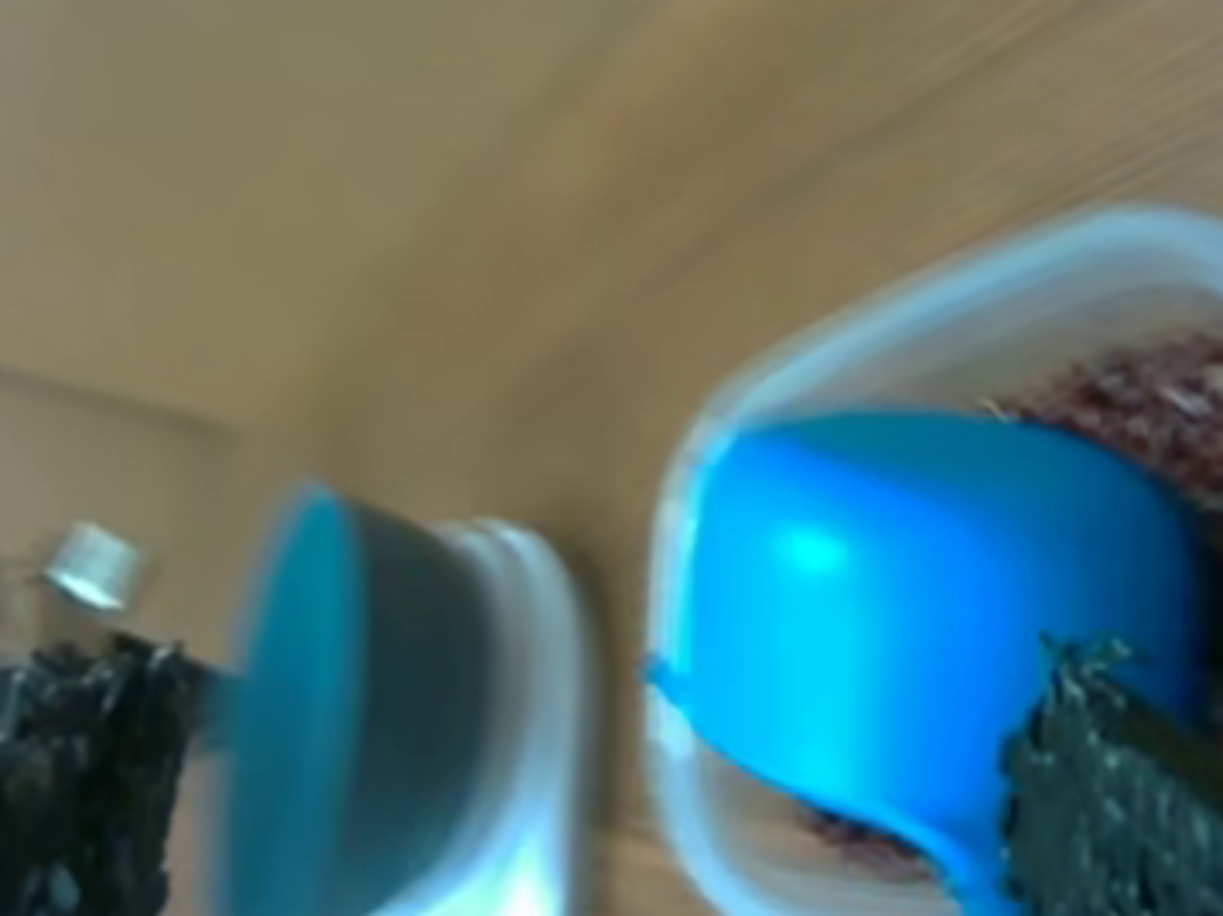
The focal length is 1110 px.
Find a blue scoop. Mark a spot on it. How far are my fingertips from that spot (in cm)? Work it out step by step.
Where the fingertips would meet: pixel (617, 716), depth ≈ 9.5 cm
Blue scoop: pixel (920, 538), depth ≈ 16.9 cm
Forward = object depth − fingertip depth = 16.9 − 9.5 = 7.4 cm
Right of the fingertips ≈ 4.6 cm
Down from the fingertips ≈ 0.0 cm
Straight-line distance = √(forward² + right² + down²) = √(7.4² + 4.6² + 0.0²) = 8.7 cm
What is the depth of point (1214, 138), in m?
0.244
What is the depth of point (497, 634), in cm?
40.8
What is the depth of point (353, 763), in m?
0.350
